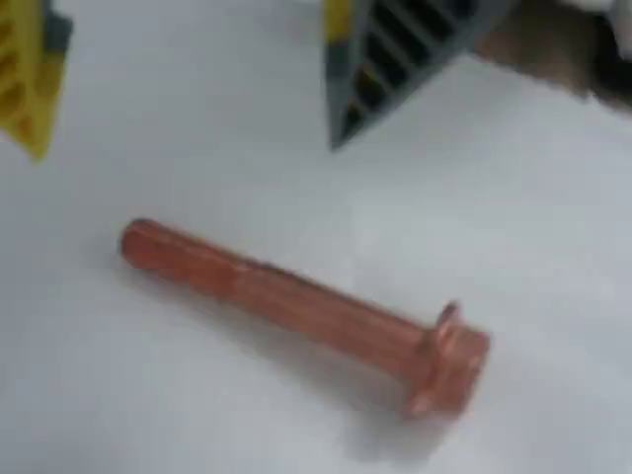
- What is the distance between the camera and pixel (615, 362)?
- Roughly 220 millimetres from the viewpoint.
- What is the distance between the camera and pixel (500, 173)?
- Roughly 182 millimetres from the viewpoint.
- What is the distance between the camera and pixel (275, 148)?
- Roughly 183 millimetres from the viewpoint.
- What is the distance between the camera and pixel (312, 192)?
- Roughly 190 millimetres from the viewpoint.
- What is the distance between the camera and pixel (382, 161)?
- Roughly 182 millimetres from the viewpoint.
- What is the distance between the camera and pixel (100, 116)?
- Roughly 182 millimetres from the viewpoint.
